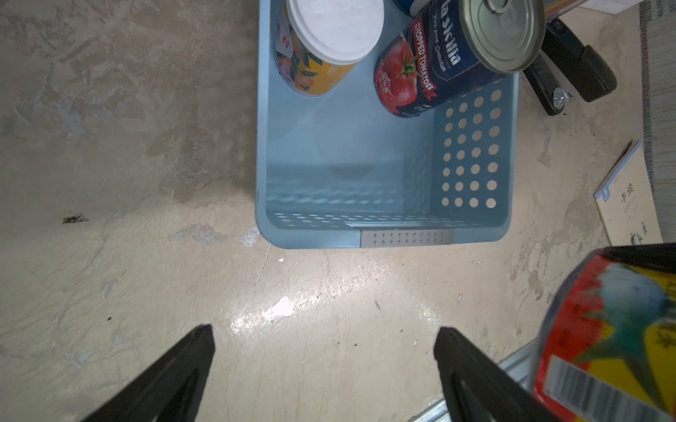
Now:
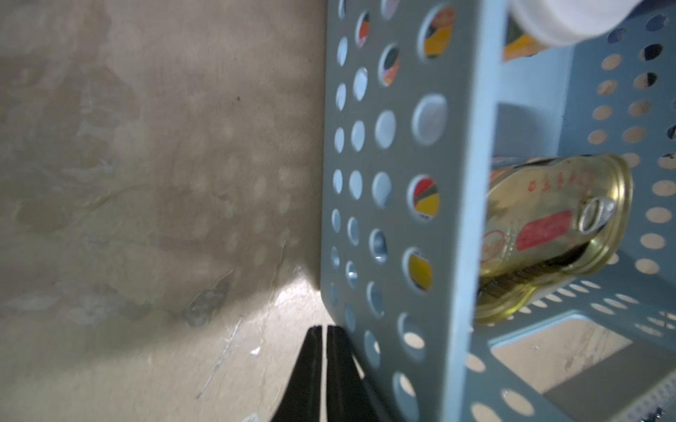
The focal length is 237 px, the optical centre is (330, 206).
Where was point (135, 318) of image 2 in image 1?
[222, 242]
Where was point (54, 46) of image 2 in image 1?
[181, 125]
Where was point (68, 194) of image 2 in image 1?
[191, 186]
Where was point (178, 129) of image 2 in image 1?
[231, 151]
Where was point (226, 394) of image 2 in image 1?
[270, 284]
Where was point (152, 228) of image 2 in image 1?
[225, 198]
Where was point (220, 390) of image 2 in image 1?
[266, 282]
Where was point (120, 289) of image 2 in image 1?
[214, 228]
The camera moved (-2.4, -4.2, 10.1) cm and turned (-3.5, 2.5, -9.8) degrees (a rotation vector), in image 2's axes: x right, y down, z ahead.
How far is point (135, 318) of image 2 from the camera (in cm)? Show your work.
In image 1: (222, 242)
Lens distortion: small
Without the rotation = (222, 242) rotated by (3.5, -2.5, 9.8) degrees = (206, 208)
Shift in y = 208 - 318 = -110 px
Pixels from centre = 208 - 206 = 2 px
Depth = (focal length × move down - pixels from centre × move ahead) / shift = (237 × (-4.2) - 2 × 10.1) / (-110) = (-995.4 - 20.2) / (-110) = -1015.6 / (-110) = 9.2 cm
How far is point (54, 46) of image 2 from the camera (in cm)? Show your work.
In image 1: (181, 125)
Lens distortion: small, but non-square pixels can throw off triangulation
Depth by eye ≈ 7.5 cm
